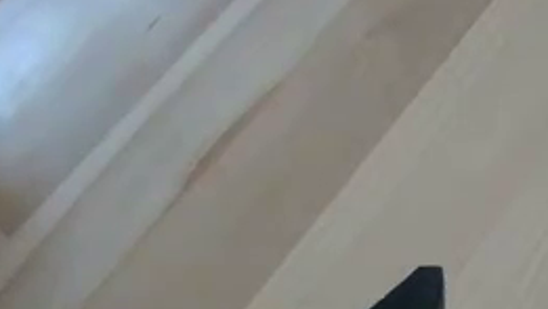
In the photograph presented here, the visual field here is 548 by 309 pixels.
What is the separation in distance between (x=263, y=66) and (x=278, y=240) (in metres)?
0.070

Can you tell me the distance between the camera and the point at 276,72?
0.241 m

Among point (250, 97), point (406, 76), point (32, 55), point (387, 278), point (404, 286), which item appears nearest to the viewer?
point (404, 286)

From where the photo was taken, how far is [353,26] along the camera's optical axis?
0.238 metres

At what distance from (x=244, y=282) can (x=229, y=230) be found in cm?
1.9

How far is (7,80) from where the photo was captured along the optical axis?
0.300 metres

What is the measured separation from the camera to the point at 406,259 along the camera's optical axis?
183 mm

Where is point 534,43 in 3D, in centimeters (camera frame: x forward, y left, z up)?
(20.3, -8.1, 3.5)

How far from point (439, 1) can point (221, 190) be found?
96 mm

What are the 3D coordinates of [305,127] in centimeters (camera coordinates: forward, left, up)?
(22.3, -1.1, 0.9)

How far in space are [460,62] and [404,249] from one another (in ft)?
0.216

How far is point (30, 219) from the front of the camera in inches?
9.91

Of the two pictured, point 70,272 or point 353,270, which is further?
point 70,272

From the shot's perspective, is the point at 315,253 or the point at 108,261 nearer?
the point at 315,253

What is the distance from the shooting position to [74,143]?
263mm

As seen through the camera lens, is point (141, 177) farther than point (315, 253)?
Yes

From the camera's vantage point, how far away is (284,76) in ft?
0.783

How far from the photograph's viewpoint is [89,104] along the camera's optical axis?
0.892 feet

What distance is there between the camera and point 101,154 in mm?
254

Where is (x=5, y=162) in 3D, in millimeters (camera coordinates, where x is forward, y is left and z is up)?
(274, 95, -3)

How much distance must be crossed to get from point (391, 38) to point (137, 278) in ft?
0.364

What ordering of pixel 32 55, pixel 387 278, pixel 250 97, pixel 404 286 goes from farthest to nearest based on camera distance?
pixel 32 55 → pixel 250 97 → pixel 387 278 → pixel 404 286

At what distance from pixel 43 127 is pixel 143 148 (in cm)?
5.0
